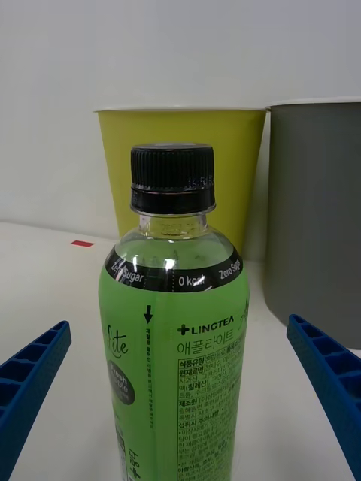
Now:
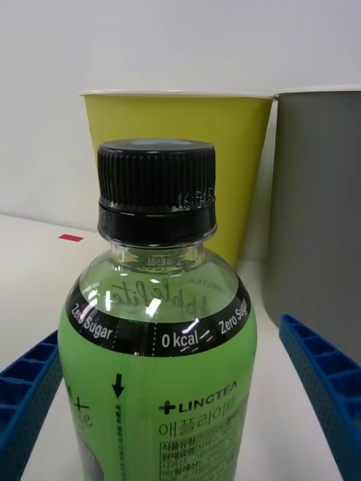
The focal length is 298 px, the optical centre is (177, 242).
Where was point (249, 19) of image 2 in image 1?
[243, 40]
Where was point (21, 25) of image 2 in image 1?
[36, 51]
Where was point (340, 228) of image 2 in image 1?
[328, 222]
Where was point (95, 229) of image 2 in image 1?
[104, 235]
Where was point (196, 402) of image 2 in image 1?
[204, 327]
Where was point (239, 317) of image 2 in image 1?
[234, 270]
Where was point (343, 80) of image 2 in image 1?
[330, 91]
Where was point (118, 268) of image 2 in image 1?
[145, 234]
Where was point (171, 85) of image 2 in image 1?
[174, 100]
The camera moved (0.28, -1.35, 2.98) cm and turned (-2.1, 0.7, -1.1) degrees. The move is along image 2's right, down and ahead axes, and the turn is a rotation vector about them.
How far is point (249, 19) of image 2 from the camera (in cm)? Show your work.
Match in image 1: (243, 40)
Lens distortion: too large to triangulate
Estimated depth ~ 35.0 cm
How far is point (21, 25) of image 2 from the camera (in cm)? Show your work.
Match in image 1: (36, 51)
Lens distortion: too large to triangulate
Estimated depth ~ 45.2 cm
